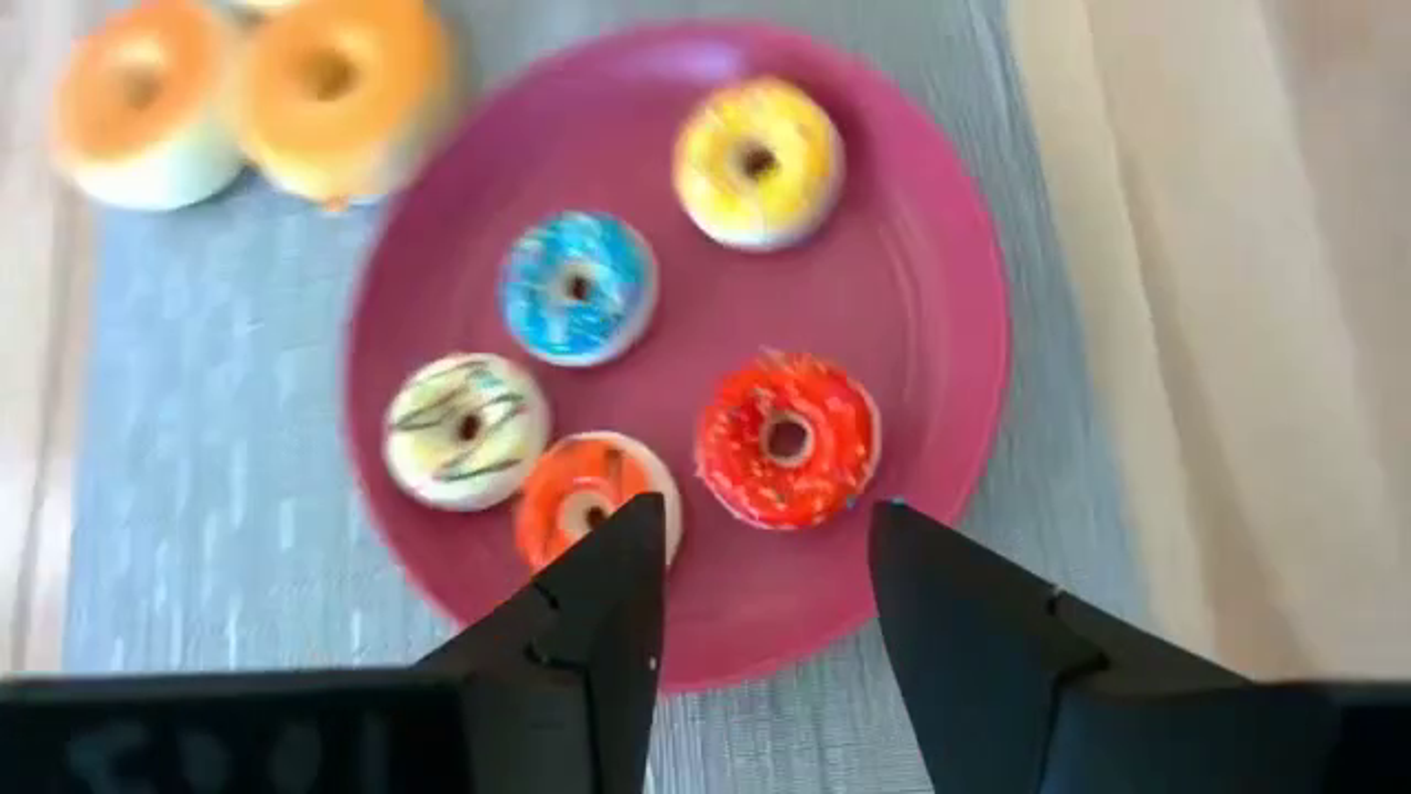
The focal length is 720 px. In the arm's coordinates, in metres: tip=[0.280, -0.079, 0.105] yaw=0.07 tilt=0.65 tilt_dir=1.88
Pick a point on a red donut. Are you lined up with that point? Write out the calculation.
Red donut: at (788, 442)
Where the gripper would land if lowered vertically: (810, 562)
Offset right in the image ≈ -0.005 m
Offset up in the image ≈ 0.033 m
Image right, in the arm's axes = (cos(yaw), sin(yaw)) = (cos(0.07), sin(0.07)) = (0.998, 0.070)
Image up, in the arm's axes = (-sin(yaw), cos(yaw)) = (-0.070, 0.998)
Move = offset right × image right + offset up × image up = -0.005 × (0.998, 0.070) + 0.033 × (-0.070, 0.998) = (-0.007, 0.033) m
New position = tip + move = (0.280, -0.079) + (-0.007, 0.033) = (0.273, -0.046) m
Length of the move = √((-0.007)² + 0.033²) = 0.034 m
Lined up (within 0.02 m)? 0.034 ≥ 0.02, so no
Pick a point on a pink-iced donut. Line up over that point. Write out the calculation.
Pink-iced donut: at (594, 497)
Where the gripper would land if lowered vertically: (810, 562)
Offset right in the image ≈ -0.061 m
Offset up in the image ≈ 0.018 m
Image right, in the arm's axes = (cos(yaw), sin(yaw)) = (cos(0.07), sin(0.07)) = (0.998, 0.070)
Image up, in the arm's axes = (-sin(yaw), cos(yaw)) = (-0.070, 0.998)
Move = offset right × image right + offset up × image up = -0.061 × (0.998, 0.070) + 0.018 × (-0.070, 0.998) = (-0.062, 0.014) m
New position = tip + move = (0.280, -0.079) + (-0.062, 0.014) = (0.218, -0.065) m
Length of the move = √((-0.062)² + 0.014²) = 0.064 m
Lined up before the move (within 0.02 m)? 0.064 ≥ 0.02, so no
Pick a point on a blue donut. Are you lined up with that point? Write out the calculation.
Blue donut: at (572, 287)
Where the gripper would land if lowered vertically: (810, 562)
Offset right in the image ≈ -0.069 m
Offset up in the image ≈ 0.084 m
Image right, in the arm's axes = (cos(yaw), sin(yaw)) = (cos(0.07), sin(0.07)) = (0.998, 0.070)
Image up, in the arm's axes = (-sin(yaw), cos(yaw)) = (-0.070, 0.998)
Move = offset right × image right + offset up × image up = -0.069 × (0.998, 0.070) + 0.084 × (-0.070, 0.998) = (-0.075, 0.079) m
New position = tip + move = (0.280, -0.079) + (-0.075, 0.079) = (0.205, 0.000) m
Length of the move = √((-0.075)² + 0.079²) = 0.109 m
Lined up (within 0.02 m)? 0.109 ≥ 0.02, so no
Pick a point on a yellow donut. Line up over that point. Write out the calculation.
Yellow donut: at (757, 164)
Where the gripper would land if lowered vertically: (810, 562)
Offset right in the image ≈ -0.011 m
Offset up in the image ≈ 0.120 m
Image right, in the arm's axes = (cos(yaw), sin(yaw)) = (cos(0.07), sin(0.07)) = (0.998, 0.070)
Image up, in the arm's axes = (-sin(yaw), cos(yaw)) = (-0.070, 0.998)
Move = offset right × image right + offset up × image up = -0.011 × (0.998, 0.070) + 0.120 × (-0.070, 0.998) = (-0.019, 0.119) m
New position = tip + move = (0.280, -0.079) + (-0.019, 0.119) = (0.261, 0.040) m
Length of the move = √((-0.019)² + 0.119²) = 0.121 m
Lined up before the move (within 0.02 m)? 0.121 ≥ 0.02, so no
